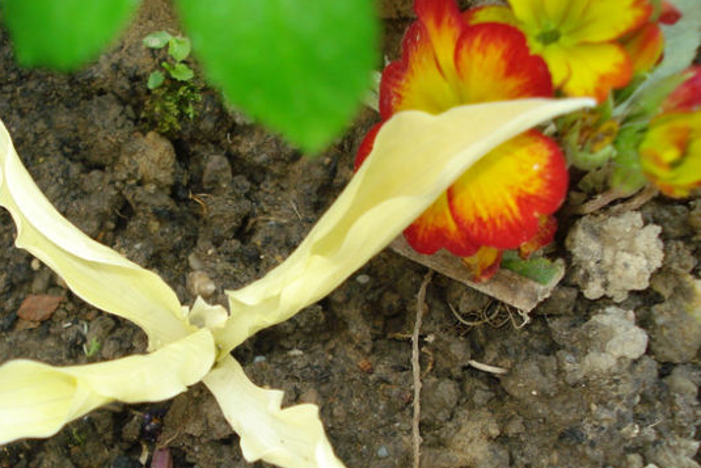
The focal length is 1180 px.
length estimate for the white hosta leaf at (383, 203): 10 cm
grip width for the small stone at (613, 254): 2 cm
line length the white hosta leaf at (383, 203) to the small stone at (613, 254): 8 cm
